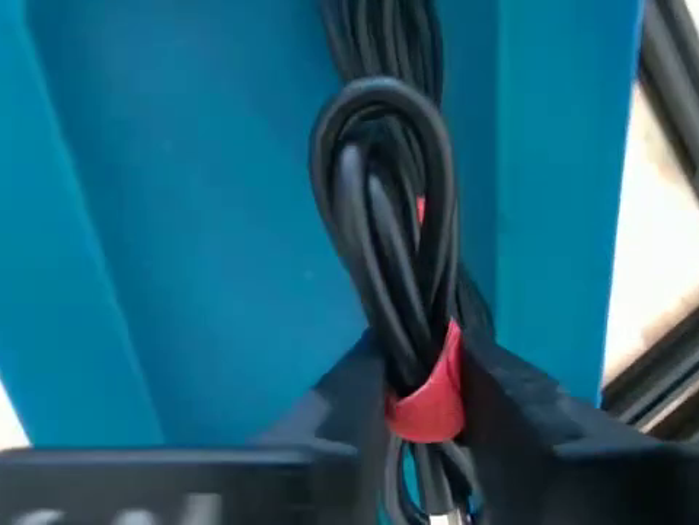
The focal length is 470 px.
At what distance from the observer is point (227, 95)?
0.175 m

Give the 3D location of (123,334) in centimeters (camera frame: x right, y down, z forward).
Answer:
(-9.1, 2.9, 19.6)

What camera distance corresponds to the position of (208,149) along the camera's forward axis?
18.0 centimetres

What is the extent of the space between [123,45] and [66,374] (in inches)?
4.35

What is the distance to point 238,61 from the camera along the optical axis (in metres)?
0.172

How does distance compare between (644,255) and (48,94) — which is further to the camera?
(644,255)

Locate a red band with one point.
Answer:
(425, 397)

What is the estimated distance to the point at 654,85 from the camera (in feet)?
0.659

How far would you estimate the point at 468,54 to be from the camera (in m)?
0.183

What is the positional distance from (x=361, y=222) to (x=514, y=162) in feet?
0.419

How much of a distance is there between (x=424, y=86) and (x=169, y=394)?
0.164 meters

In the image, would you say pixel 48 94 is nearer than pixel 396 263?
No

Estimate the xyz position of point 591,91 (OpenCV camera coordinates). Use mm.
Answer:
(73, -51, 136)

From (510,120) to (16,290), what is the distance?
0.583 ft

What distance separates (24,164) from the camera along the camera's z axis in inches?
5.94

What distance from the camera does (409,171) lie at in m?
0.091

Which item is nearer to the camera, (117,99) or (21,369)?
(21,369)

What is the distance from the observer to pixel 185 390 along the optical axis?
8.33 inches
